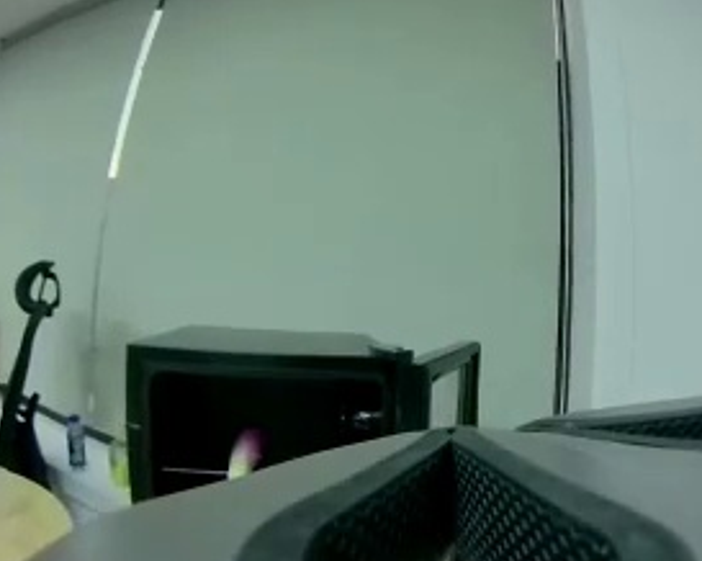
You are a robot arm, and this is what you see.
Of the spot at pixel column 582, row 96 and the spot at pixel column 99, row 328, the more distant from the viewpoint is the spot at pixel column 99, row 328.
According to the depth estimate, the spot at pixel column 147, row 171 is 1.529 metres from the camera.
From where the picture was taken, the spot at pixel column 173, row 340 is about 0.581 metres away.
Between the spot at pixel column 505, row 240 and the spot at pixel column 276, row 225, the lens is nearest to the spot at pixel column 505, row 240.
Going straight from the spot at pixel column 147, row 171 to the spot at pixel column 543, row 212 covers 1.510 metres.
